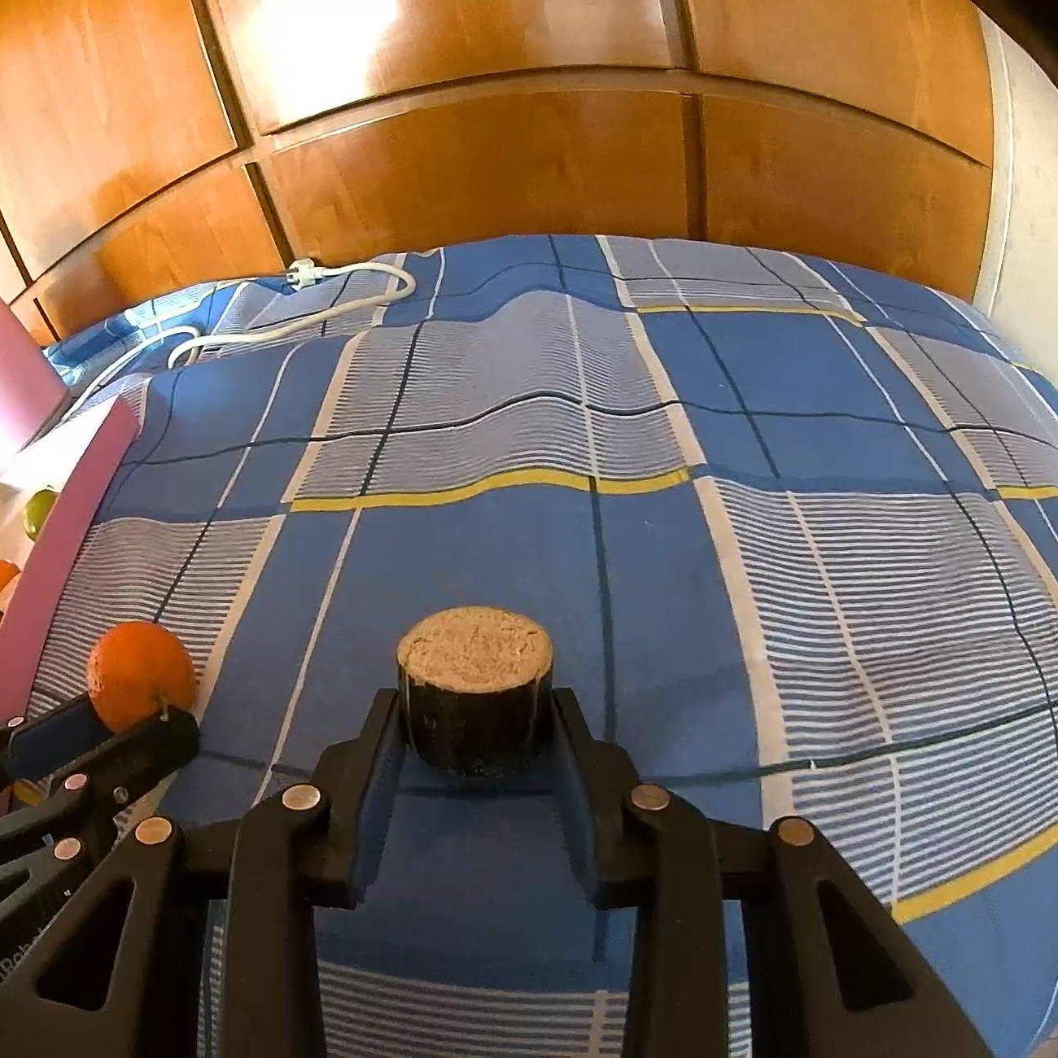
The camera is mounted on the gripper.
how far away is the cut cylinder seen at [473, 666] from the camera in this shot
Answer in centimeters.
I'd estimate 10.2cm.
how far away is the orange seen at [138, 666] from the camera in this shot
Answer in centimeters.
I'd estimate 12.7cm.
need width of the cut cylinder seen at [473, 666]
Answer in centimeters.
I'd say 3.2cm.
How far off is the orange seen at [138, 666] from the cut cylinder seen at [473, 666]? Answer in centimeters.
About 10.6cm apart.
